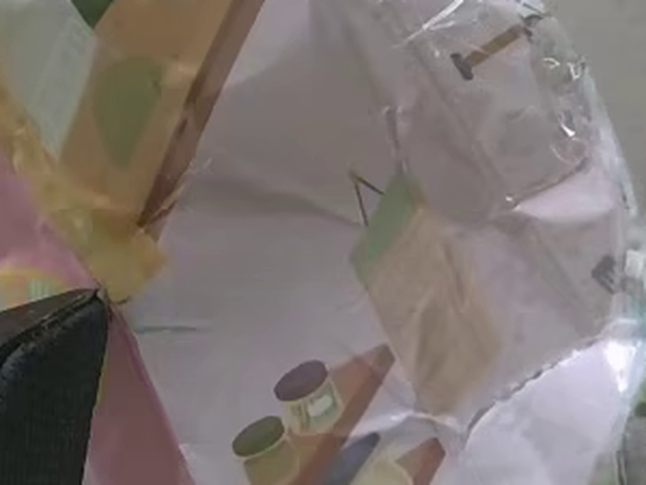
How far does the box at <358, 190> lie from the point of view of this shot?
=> roughly 10.0cm
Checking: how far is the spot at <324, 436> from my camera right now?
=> roughly 9.6cm
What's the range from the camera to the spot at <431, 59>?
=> roughly 9.5cm
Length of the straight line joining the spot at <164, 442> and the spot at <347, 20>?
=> roughly 5.6cm
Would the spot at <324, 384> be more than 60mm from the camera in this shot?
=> yes
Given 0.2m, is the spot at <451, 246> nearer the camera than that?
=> yes
